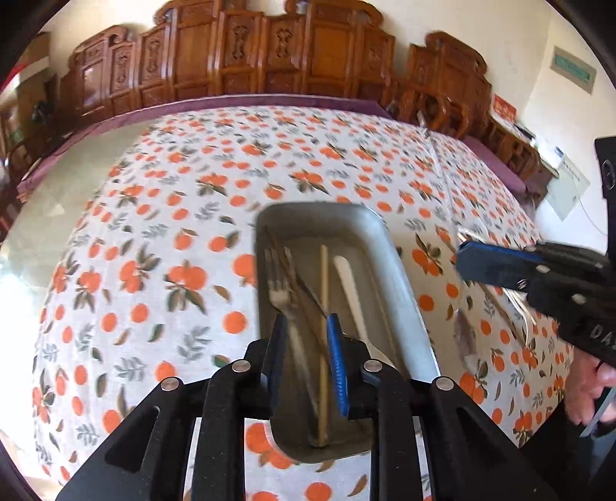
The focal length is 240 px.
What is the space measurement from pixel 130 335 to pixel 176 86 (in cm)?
130.2

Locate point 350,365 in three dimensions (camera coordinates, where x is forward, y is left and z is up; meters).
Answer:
(0.081, -0.016, -0.038)

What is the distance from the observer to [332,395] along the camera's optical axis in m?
0.17

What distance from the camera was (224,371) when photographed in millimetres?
75

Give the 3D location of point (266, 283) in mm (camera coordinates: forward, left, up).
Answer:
(219, 38, -20)

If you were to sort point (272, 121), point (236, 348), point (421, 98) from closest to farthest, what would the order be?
point (236, 348) < point (272, 121) < point (421, 98)

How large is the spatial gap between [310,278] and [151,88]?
55.00 inches

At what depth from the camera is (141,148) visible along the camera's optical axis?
36.7cm

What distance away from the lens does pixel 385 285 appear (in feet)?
0.72

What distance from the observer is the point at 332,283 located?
0.763ft

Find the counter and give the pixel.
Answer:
(154,239)

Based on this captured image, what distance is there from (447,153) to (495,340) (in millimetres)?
523

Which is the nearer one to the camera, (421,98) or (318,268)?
(318,268)

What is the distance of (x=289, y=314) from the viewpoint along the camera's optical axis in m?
0.21

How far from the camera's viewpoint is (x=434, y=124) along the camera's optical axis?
2.247ft

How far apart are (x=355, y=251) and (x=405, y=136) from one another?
1.514 ft

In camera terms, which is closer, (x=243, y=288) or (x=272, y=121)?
(x=243, y=288)

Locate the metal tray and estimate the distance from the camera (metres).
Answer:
(400, 293), 0.192 metres

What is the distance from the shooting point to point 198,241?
245 millimetres
